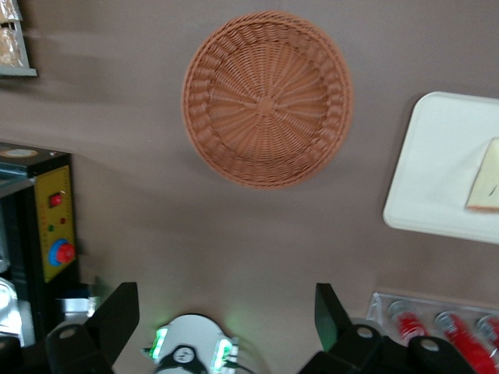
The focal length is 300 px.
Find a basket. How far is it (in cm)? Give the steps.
Pixel: (267, 97)
Edge pixels: (244, 15), (290, 184)
Apparent span = √((290 − 244)² + (184 − 15)²) = 175 px
Real span ≈ 29.1 cm
Distance from the camera = focal length × real span / apparent span = 300 × 29.1 / 175 = 49.9 cm
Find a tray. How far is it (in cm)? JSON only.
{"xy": [437, 172], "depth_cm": 57.8}
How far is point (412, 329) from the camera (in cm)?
59.7
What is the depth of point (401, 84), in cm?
53.5
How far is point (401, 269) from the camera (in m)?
0.655
